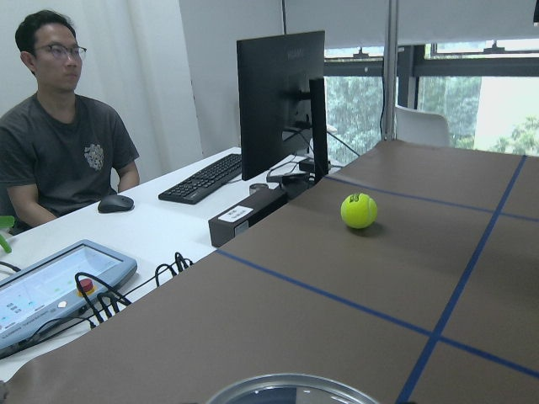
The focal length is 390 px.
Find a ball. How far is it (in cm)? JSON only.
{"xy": [358, 208], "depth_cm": 73.6}
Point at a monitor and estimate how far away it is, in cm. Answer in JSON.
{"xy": [281, 66], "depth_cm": 97.6}
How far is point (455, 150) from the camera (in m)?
1.133
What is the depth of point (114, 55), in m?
2.166
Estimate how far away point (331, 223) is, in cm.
79.0
